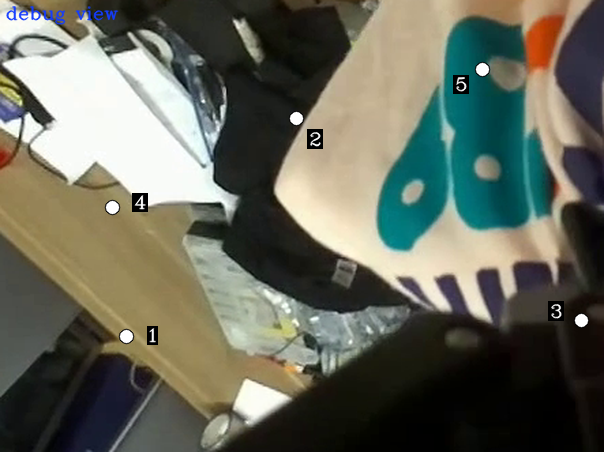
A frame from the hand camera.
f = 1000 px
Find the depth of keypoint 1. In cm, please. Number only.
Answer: 197.3
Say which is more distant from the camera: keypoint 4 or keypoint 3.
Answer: keypoint 4
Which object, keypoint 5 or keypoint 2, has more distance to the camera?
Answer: keypoint 2
